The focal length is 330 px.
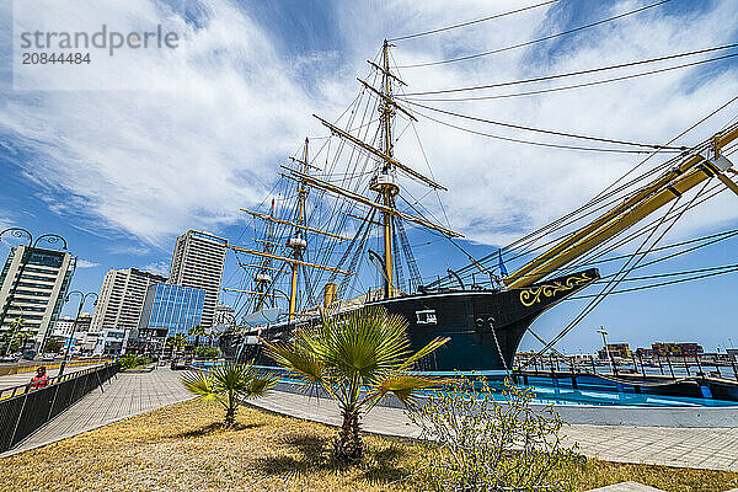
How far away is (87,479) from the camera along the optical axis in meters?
4.81

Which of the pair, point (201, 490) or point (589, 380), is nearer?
point (201, 490)

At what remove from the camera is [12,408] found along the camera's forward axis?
21.5ft

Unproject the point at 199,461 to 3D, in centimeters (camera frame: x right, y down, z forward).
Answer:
(-294, 375, 566)

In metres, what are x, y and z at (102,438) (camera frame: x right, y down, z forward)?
(-5.76, 4.17, 7.04)

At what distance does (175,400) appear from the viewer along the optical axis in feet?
42.8

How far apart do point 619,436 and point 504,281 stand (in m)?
8.24

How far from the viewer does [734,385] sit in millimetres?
12188

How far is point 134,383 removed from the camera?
799 inches

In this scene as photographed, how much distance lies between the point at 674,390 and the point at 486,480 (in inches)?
681

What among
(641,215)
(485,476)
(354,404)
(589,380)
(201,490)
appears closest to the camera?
(485,476)

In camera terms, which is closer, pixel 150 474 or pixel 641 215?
pixel 150 474

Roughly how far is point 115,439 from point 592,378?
2377 cm

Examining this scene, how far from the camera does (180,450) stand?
6.25 meters

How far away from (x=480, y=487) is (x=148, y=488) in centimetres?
450

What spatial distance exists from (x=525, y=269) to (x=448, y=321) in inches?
163

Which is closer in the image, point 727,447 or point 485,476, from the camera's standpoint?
point 485,476

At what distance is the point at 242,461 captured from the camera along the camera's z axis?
567cm

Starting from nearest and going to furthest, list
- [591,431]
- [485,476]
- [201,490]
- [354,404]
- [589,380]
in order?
[485,476], [201,490], [354,404], [591,431], [589,380]

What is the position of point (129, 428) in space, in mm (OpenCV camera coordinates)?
(-5943, 4538, 8086)

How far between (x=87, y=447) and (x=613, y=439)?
10.7 m

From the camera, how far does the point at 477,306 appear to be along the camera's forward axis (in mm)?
15148

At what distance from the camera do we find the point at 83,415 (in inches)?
394
